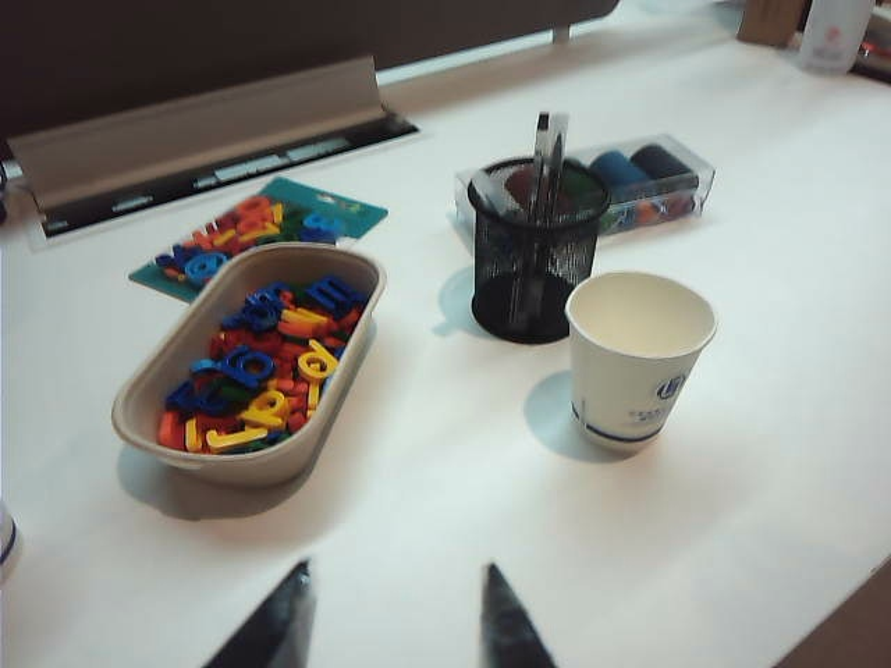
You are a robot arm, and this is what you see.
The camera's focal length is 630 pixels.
<question>Suppose the planner flips the frame vertically. Which side, right or left, holds the white paper cup?</question>
<answer>right</answer>
<question>Was the camera aimed too far left to have the white paper cup centred?</question>
<answer>yes</answer>
